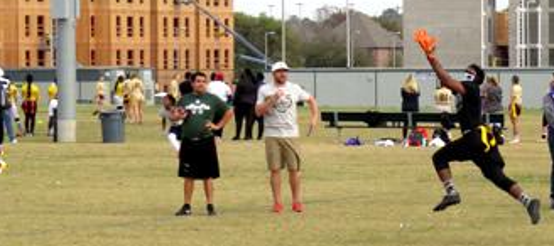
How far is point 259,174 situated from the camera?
33.2 m

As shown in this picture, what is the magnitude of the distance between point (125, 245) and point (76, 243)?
55 centimetres

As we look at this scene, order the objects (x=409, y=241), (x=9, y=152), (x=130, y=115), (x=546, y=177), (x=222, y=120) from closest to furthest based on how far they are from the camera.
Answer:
1. (x=409, y=241)
2. (x=222, y=120)
3. (x=546, y=177)
4. (x=9, y=152)
5. (x=130, y=115)

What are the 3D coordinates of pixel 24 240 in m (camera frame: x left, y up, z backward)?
(2.55, -1.18, -21.14)

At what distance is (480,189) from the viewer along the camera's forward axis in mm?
29284

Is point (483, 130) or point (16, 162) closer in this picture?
point (483, 130)

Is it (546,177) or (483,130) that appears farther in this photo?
(546,177)

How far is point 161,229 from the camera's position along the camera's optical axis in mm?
22372

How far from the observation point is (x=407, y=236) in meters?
21.3

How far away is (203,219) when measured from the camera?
77.8 ft

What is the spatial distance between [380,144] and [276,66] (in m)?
20.0

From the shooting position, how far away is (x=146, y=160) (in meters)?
38.2

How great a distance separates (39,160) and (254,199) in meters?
11.7

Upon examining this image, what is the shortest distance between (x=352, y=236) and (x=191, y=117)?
12.1 feet

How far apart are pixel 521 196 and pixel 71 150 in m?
21.7

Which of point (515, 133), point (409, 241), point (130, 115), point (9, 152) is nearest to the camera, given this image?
point (409, 241)

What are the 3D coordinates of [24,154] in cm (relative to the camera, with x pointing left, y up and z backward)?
(491, -61, -4077)

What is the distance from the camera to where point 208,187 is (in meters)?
24.3

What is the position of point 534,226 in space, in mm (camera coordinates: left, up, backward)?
(-2787, -1124, -22530)

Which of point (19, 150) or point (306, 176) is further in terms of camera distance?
point (19, 150)

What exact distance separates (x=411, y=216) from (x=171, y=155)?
16385 millimetres

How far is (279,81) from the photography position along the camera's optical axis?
965 inches

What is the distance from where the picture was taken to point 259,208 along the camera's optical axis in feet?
83.8
